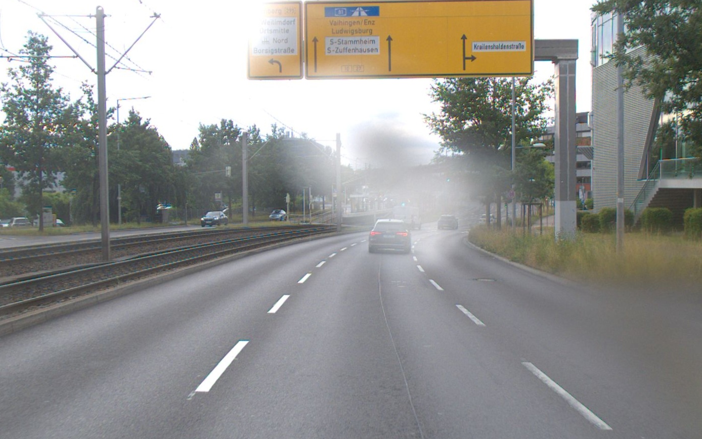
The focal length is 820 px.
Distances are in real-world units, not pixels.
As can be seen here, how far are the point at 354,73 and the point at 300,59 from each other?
6.38 feet

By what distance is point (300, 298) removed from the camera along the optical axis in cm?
1550

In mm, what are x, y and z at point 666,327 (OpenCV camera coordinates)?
(4722, 1541, 12078)

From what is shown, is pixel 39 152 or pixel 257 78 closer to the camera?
pixel 257 78

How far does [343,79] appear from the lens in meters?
28.7

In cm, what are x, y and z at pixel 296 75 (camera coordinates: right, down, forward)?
(-192, -480, 2873)

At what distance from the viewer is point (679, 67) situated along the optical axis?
1302 centimetres

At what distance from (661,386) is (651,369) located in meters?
0.78

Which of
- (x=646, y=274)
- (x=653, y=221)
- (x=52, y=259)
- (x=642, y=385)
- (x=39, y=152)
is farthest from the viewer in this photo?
(x=39, y=152)

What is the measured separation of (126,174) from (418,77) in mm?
46756

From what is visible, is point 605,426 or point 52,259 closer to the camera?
point 605,426

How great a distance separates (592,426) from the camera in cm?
625

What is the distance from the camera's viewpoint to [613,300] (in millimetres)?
16079

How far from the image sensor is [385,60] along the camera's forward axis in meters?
28.6

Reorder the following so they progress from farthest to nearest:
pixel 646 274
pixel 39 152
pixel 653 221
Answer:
pixel 39 152 → pixel 653 221 → pixel 646 274

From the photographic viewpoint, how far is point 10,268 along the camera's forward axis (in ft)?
66.6

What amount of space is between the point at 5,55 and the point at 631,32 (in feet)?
65.4

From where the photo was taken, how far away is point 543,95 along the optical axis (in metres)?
49.2

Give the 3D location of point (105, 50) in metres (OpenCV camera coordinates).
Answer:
(-7.75, -5.08, 26.06)

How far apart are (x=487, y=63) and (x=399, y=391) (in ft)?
73.6

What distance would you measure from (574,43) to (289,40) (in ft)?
32.7

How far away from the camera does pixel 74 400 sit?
22.4ft

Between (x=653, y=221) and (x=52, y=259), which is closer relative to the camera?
(x=52, y=259)
